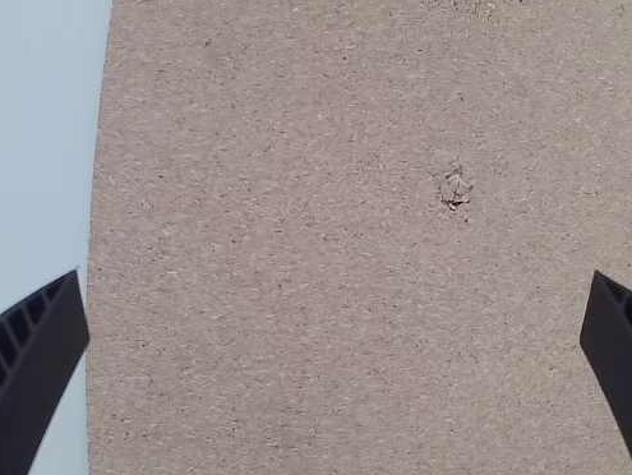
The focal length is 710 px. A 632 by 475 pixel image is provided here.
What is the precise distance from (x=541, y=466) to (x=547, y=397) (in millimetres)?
26

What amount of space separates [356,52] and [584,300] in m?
0.117

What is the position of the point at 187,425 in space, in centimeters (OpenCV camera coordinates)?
(-4.3, 6.2, 22.1)

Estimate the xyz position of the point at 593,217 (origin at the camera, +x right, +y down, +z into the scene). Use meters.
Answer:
(0.098, -0.007, 0.234)

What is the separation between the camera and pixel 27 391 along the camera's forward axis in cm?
10.1

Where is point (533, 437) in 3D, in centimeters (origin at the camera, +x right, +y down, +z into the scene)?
(7.5, 7.0, 22.8)

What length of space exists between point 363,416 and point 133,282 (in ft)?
0.286

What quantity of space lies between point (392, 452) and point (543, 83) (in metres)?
0.139

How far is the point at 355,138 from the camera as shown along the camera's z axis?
231mm

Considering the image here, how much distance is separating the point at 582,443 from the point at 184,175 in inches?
6.63

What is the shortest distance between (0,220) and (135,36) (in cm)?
8.0

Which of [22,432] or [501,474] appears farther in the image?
[501,474]

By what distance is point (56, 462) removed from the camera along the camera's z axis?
0.220 m

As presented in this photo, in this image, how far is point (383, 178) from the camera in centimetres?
23.0

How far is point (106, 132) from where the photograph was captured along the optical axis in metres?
0.227

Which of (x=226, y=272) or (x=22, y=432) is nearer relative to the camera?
(x=22, y=432)

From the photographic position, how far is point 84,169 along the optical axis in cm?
22.6

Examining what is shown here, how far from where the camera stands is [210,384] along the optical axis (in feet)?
0.731

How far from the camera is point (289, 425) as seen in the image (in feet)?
0.733

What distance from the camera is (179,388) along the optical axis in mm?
222
